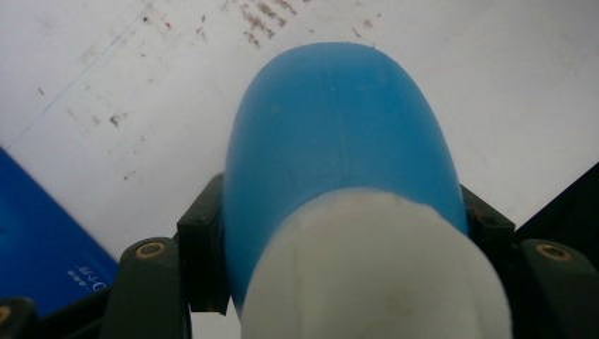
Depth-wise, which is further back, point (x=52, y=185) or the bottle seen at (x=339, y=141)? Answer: point (x=52, y=185)
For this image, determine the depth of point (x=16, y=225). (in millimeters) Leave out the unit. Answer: 188
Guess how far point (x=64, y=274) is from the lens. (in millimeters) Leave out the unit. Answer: 189
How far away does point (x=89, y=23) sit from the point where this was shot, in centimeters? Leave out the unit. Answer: 21.9
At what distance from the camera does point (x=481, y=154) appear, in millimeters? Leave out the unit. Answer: 222
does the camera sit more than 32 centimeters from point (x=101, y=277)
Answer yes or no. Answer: No
